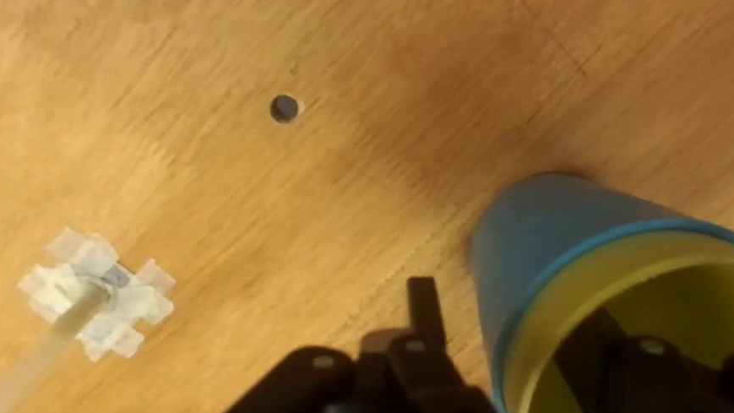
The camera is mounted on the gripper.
<question>How far away does the spot at x=666, y=196 sit from the point where this was shot in cm?</question>
<answer>22.9</answer>
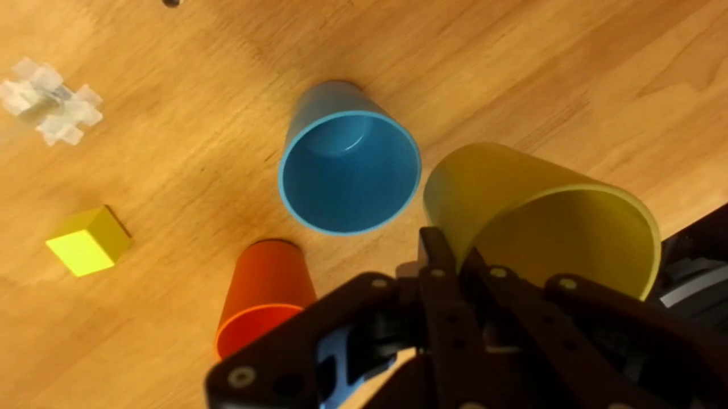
<question>How far away does the spot at x=610, y=369 sit from the point where this was shot in cm?</question>
<answer>7.9</answer>
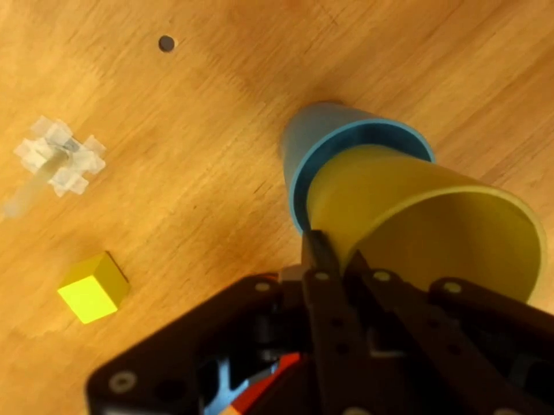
<question>How far away does the spot at x=216, y=266 sit from the point where this was shot in cm?</question>
<answer>32.5</answer>
